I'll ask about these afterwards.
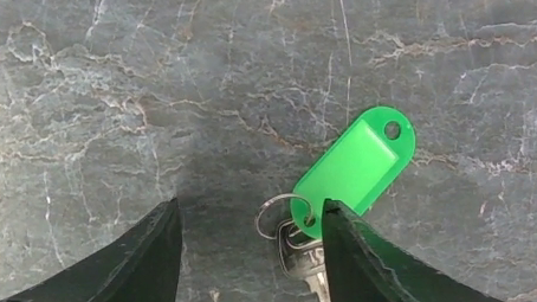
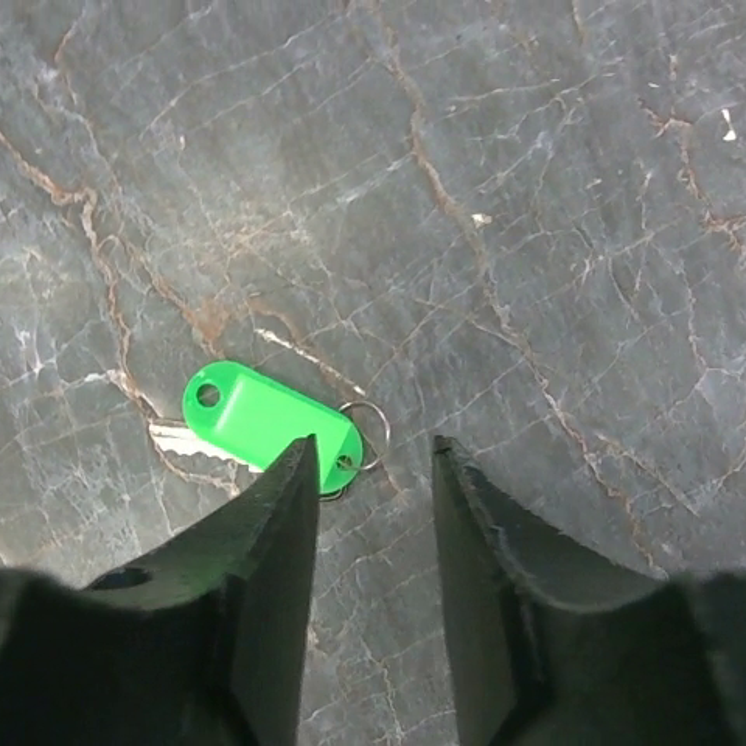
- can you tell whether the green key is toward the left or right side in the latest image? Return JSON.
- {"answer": "left"}
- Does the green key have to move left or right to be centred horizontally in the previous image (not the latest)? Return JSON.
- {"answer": "left"}
